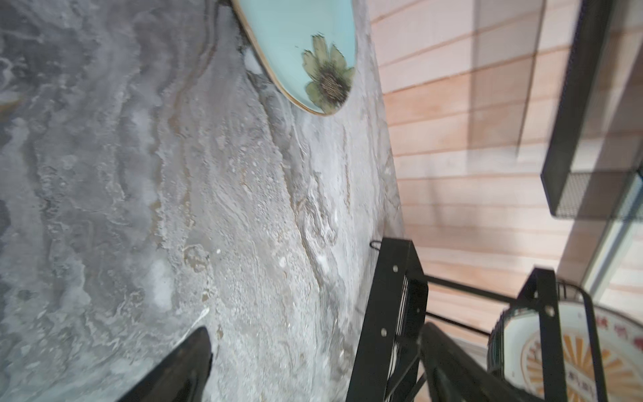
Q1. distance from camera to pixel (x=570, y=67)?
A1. 0.335 m.

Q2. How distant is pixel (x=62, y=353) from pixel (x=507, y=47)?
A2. 0.582 m.

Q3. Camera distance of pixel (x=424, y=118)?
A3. 0.469 m.

